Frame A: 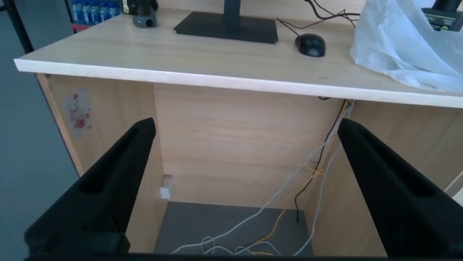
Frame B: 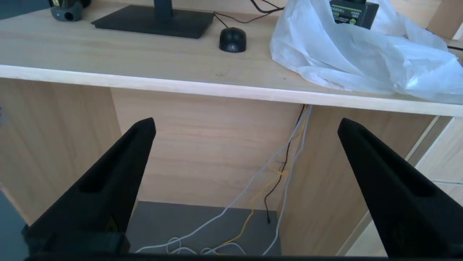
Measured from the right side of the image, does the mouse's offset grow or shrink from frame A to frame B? grow
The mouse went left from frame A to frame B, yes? yes
